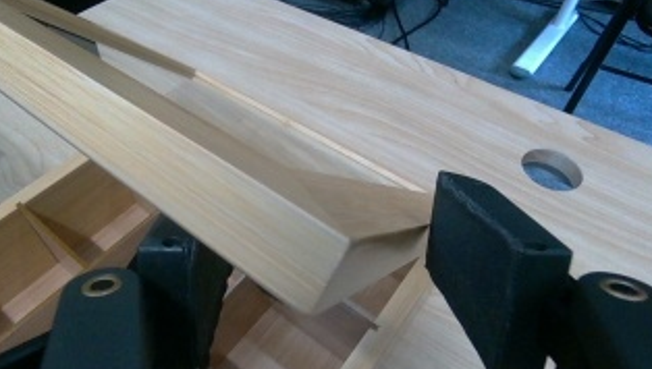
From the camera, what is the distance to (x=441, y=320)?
308 millimetres

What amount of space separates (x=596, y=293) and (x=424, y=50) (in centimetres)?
160.4

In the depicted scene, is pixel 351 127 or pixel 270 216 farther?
pixel 351 127

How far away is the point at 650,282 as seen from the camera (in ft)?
1.114

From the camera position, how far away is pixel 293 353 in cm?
27.9

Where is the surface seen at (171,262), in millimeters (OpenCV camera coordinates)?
(-25, 13, 70)

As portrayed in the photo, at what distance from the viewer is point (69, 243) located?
301 millimetres

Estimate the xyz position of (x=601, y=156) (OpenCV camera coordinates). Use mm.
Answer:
(243, -25, 422)

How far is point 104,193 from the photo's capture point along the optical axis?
307 mm

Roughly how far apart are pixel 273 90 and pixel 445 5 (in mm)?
1503

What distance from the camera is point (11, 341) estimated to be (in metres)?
0.210

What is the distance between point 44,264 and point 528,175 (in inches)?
15.49

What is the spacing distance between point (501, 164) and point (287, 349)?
0.817 ft

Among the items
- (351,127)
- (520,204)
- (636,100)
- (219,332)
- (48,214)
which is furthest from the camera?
(636,100)

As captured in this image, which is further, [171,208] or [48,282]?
[48,282]

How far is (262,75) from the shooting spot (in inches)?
18.51

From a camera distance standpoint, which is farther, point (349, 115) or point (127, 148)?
point (349, 115)

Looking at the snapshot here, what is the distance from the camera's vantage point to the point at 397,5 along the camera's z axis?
178.1 cm

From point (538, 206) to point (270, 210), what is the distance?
1.186 ft

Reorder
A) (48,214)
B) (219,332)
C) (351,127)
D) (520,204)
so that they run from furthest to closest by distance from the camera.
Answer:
(351,127), (520,204), (48,214), (219,332)

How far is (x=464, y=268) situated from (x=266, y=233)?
0.044m

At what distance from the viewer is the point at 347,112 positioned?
0.441m

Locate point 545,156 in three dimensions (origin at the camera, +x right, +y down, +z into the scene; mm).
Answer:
(197, -25, 428)
